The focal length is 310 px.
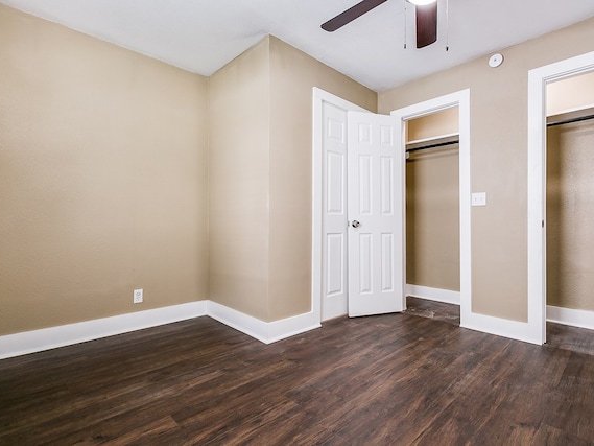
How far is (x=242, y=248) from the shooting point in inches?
120

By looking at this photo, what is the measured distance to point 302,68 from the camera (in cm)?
299

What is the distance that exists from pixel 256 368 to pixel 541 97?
10.6 feet

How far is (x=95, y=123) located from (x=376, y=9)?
257cm

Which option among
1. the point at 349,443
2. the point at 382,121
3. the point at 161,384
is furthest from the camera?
the point at 382,121

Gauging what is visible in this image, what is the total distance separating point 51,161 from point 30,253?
756 millimetres

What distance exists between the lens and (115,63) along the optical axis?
9.69 ft

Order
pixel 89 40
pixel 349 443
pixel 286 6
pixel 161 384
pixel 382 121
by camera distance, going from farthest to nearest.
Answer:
1. pixel 382 121
2. pixel 89 40
3. pixel 286 6
4. pixel 161 384
5. pixel 349 443

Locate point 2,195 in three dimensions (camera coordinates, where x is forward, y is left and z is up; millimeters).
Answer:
(2433, 2219, 204)

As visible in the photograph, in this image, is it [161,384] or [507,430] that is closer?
[507,430]

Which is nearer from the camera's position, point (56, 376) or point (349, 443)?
point (349, 443)

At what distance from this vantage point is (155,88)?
319cm

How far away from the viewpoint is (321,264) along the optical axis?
312 cm

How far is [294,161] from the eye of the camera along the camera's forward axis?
9.61ft

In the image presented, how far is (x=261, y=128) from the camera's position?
2.83 meters

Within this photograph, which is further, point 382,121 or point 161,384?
point 382,121

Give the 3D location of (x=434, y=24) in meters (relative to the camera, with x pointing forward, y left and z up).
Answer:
(1.92, -0.88, 1.26)

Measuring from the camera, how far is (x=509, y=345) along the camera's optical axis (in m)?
2.53

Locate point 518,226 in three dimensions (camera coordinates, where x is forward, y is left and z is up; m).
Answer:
(2.70, -2.00, -0.03)

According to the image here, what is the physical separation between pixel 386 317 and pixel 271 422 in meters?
2.07

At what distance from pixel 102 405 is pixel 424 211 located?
3908mm

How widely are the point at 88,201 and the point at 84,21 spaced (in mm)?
1485

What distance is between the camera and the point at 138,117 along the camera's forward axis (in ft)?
10.1
